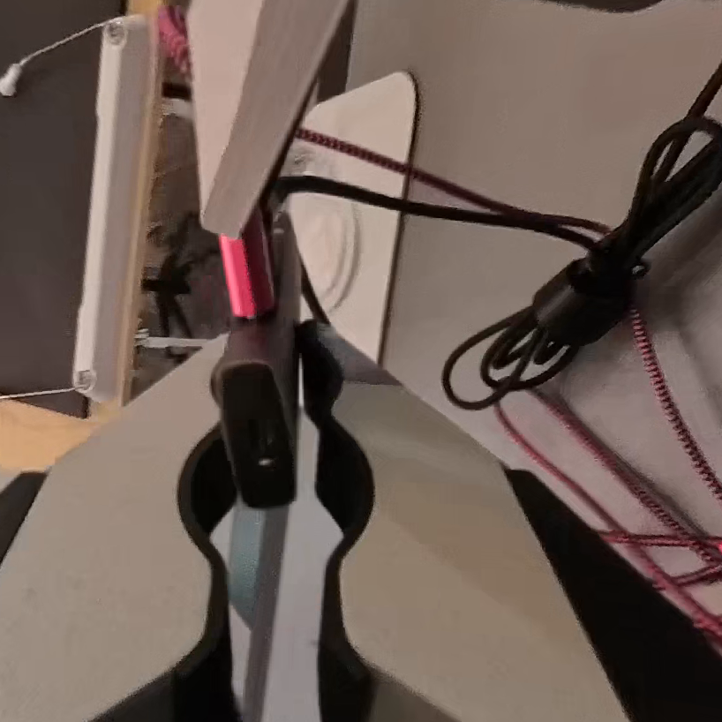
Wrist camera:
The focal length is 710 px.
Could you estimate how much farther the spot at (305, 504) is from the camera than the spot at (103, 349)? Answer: Roughly 136 mm
